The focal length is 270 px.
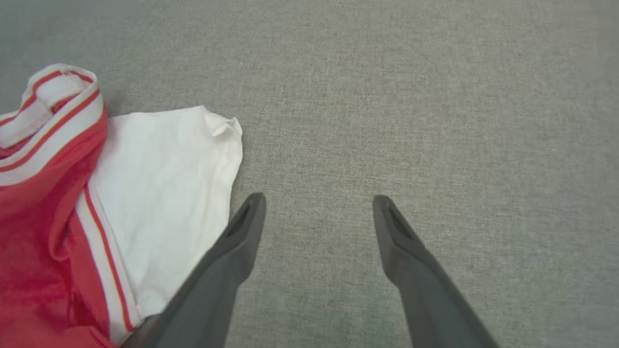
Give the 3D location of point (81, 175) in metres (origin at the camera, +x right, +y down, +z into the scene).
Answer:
(-0.148, 0.001, 0.170)

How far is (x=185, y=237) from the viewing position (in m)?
0.160

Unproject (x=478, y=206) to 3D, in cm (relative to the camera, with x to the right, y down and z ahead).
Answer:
(9.8, 1.9, 15.5)

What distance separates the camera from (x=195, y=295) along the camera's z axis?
0.207 feet

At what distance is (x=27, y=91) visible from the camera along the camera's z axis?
6.73 inches

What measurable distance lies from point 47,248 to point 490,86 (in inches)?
12.02

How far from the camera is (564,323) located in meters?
0.133

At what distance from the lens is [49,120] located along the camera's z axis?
0.164m

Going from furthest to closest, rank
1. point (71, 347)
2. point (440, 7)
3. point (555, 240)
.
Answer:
point (440, 7), point (555, 240), point (71, 347)

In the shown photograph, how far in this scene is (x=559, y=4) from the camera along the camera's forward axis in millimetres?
214

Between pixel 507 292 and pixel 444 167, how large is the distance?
7.5 centimetres

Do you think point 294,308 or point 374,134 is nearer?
point 294,308

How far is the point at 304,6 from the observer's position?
23.0cm

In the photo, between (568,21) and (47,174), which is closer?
(47,174)

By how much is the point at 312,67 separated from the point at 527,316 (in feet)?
0.659

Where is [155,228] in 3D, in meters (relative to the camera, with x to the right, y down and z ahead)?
(-0.095, 0.034, 0.164)

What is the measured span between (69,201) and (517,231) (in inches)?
10.64

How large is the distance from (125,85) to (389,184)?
21.5 cm

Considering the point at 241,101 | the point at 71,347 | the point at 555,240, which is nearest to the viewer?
the point at 71,347

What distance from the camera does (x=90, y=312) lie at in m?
0.145

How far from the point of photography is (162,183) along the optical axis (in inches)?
6.84

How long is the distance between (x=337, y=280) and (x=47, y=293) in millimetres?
168

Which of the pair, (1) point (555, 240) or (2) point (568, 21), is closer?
(1) point (555, 240)
